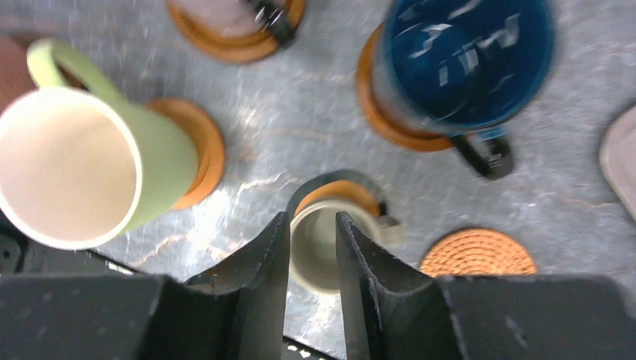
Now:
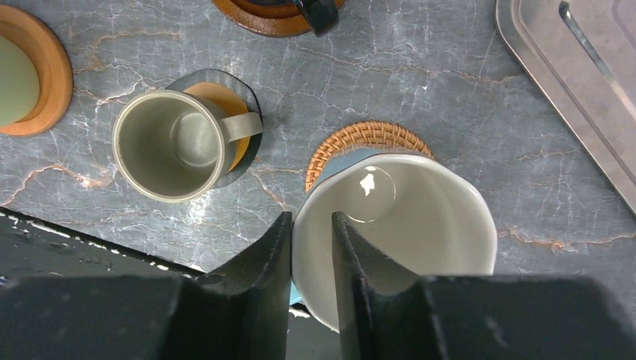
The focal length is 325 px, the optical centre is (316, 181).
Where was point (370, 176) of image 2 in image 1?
hidden
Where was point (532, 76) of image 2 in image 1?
[629, 207]
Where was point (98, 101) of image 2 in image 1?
[243, 184]
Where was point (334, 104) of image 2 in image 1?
[452, 210]
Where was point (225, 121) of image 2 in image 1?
[384, 231]
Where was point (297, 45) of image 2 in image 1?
[427, 159]
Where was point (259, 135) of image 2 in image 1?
hidden
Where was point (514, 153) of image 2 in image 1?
[605, 267]
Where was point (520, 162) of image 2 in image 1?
[609, 275]
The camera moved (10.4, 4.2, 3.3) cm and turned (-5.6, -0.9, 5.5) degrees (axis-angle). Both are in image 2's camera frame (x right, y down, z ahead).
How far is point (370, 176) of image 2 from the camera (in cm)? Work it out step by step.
Same point in image 1: hidden, so can't triangulate
Depth by eye ≈ 22.6 cm
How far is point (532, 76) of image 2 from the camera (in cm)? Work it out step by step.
Same point in image 1: (629, 207)
Lens distortion: small
Corrected for the turn = (629, 207) rotated by (5.6, 0.9, -5.5) degrees = (639, 145)
Parallax in x = 639 - 532 = 107 px
Pixels from centre = 639 - 316 = 323 px
Depth = (focal length · move right - pixels from centre · move ahead) / parallax = (325 · 10.4 - 323 · 3.3) / 107 = (3380 - 1065.9) / 107 = 2314.1 / 107 = 21.6 cm
